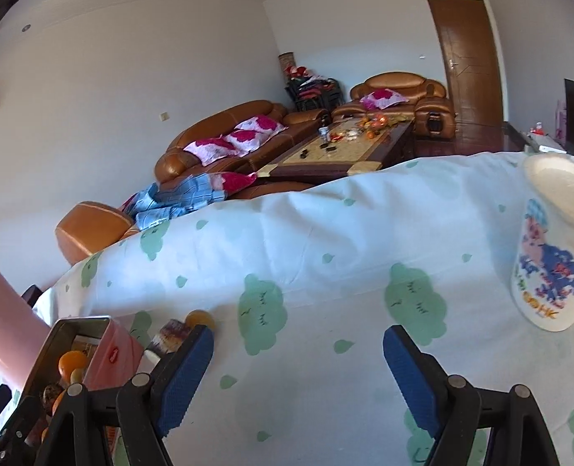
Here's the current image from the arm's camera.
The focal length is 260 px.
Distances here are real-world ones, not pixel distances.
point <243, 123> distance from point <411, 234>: 2.92 metres
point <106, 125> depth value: 1.88 metres
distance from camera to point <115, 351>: 0.17 metres
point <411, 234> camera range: 0.18 metres
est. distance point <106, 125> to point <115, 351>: 2.63 metres
